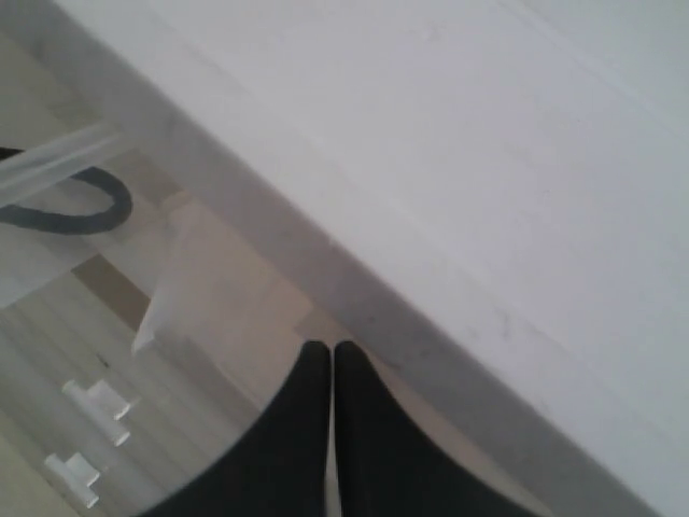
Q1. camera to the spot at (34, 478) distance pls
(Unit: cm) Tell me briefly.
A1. I'd estimate 25.4 cm.

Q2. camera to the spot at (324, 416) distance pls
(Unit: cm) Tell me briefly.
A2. I'd estimate 8.5 cm.

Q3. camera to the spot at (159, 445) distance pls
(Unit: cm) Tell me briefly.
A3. I'd estimate 18.9 cm.

